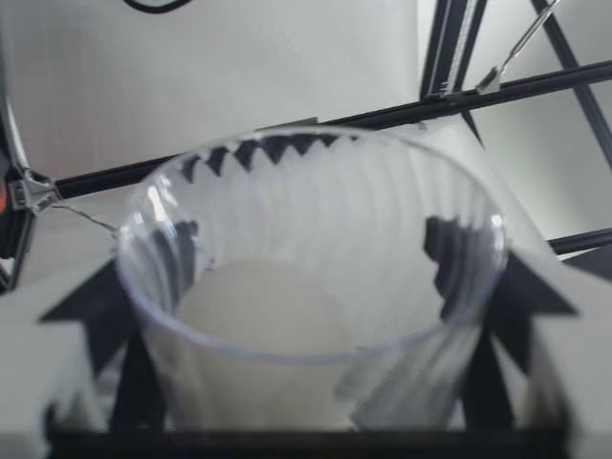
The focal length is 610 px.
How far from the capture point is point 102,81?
31.59 inches

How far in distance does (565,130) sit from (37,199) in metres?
2.605

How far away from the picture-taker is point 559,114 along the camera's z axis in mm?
2817

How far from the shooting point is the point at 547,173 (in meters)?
2.838

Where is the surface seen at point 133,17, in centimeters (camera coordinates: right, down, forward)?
(-21.8, -28.3, 78.0)

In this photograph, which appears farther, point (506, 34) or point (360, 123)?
point (506, 34)

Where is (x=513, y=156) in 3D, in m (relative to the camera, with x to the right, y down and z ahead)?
(0.976, -0.382, 2.834)

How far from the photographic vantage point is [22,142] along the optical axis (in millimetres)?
823

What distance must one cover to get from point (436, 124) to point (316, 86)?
0.161 metres

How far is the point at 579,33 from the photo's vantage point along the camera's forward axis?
257.6 centimetres

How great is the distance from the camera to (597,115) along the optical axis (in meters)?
2.784

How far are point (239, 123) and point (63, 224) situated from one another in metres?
0.262

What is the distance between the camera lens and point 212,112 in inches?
31.45

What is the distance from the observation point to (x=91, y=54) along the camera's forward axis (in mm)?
794

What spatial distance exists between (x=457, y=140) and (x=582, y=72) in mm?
195

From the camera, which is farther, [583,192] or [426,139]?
[583,192]

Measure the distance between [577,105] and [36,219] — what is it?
2.652m

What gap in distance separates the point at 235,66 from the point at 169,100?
99 millimetres

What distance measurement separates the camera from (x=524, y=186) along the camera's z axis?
284.5cm

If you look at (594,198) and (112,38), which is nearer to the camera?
(112,38)

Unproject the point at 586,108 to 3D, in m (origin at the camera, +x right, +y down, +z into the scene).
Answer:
(1.302, -0.597, 2.795)
